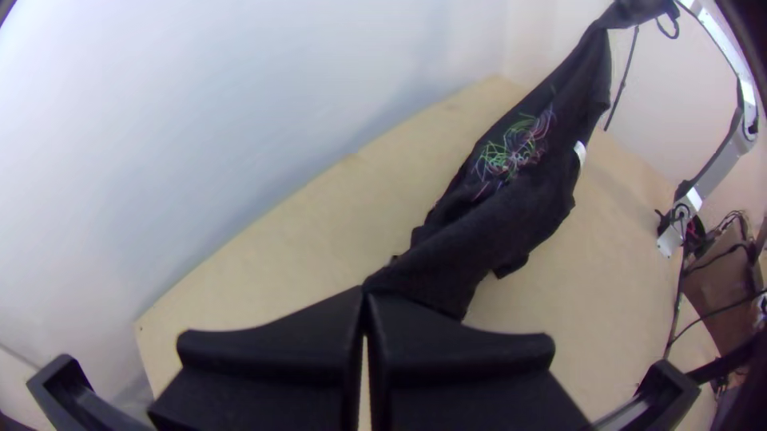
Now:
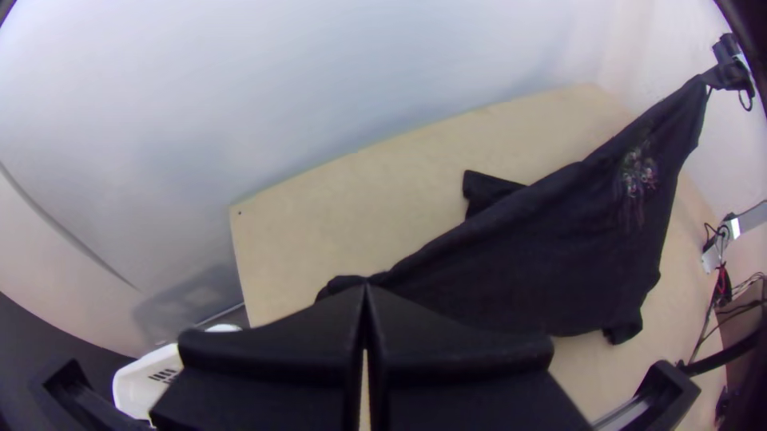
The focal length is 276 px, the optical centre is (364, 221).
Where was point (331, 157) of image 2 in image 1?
[203, 256]
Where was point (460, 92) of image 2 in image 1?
[323, 145]
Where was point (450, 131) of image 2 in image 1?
[313, 198]
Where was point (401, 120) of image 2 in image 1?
[262, 198]
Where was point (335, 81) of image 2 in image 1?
[176, 188]
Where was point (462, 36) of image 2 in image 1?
[304, 85]
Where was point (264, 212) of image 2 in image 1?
[157, 326]
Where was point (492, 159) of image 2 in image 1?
[359, 222]
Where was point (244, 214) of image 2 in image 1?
[144, 328]
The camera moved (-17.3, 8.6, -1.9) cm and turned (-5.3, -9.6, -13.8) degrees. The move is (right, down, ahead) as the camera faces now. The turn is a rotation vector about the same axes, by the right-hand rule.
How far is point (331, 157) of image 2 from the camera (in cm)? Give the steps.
Match in image 1: (203, 256)
Lens distortion: too large to triangulate
Depth ~ 55.5 cm
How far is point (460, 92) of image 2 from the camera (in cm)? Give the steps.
Match in image 1: (323, 145)
Lens distortion: too large to triangulate
Depth ~ 56.8 cm
